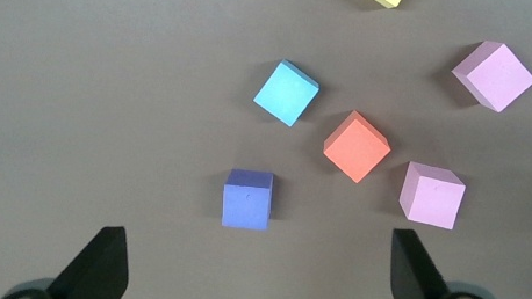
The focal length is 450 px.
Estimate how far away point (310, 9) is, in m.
0.610
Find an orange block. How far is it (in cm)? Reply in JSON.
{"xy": [357, 146], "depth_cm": 57.2}
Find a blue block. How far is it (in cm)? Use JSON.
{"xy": [289, 90], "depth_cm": 56.9}
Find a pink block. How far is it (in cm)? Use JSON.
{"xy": [490, 73], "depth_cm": 54.9}
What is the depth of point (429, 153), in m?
0.630
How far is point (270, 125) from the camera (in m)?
0.637
